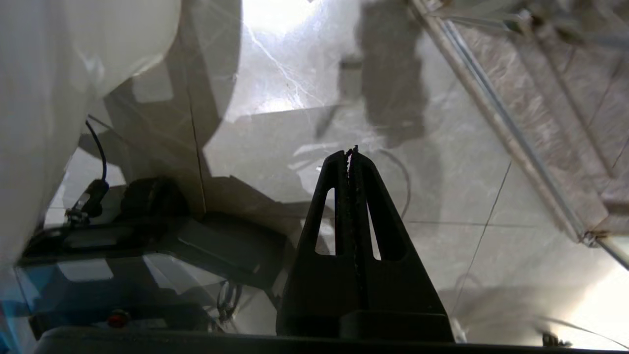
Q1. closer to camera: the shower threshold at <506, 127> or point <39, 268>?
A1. point <39, 268>

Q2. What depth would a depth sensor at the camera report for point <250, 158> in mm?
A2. 609 mm

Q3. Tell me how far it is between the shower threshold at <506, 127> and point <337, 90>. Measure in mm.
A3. 295 mm

